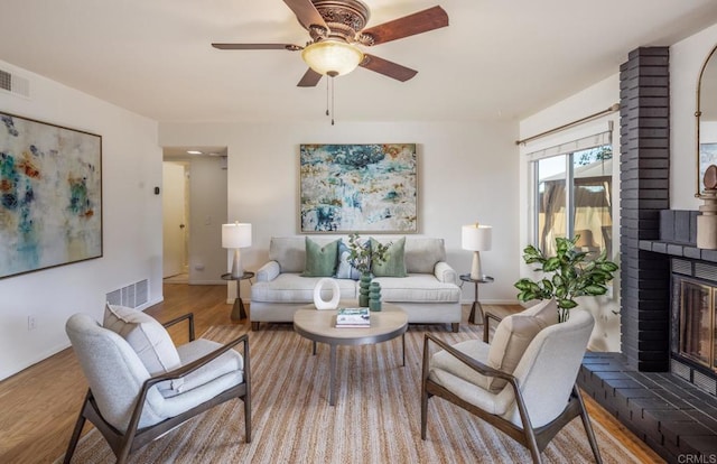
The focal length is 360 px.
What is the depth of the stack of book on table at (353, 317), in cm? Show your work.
Edge pixels: (336, 317), (370, 317)
Actual size ≈ 25.4 cm
Size in the image = 370 - 336 = 34 px
Distance = focal length · actual size / size in the image = 360 · 25.4 / 34 = 268.9 cm
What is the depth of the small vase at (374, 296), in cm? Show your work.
Edge pixels: (375, 281), (375, 311)
Actual size ≈ 25.2 cm
Size in the image = 311 - 281 = 30 px
Distance = focal length · actual size / size in the image = 360 · 25.2 / 30 = 302.4 cm
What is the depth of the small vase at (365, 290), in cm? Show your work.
Edge pixels: (366, 273), (362, 307)
Actual size ≈ 29.8 cm
Size in the image = √((366 - 362)² + (307 - 273)²) = 34 px
Distance = focal length · actual size / size in the image = 360 · 29.8 / 34 = 315.5 cm
